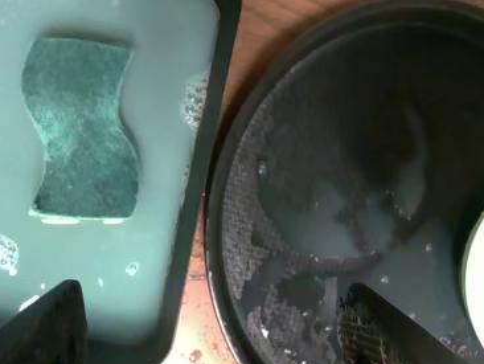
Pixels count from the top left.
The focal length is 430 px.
distance left right from fingers to the green sponge at pixel (73, 72)? Answer: left 92 millimetres
how much further does the gripper need to advance to be level with the green sponge at pixel (73, 72) Answer: 207 millimetres
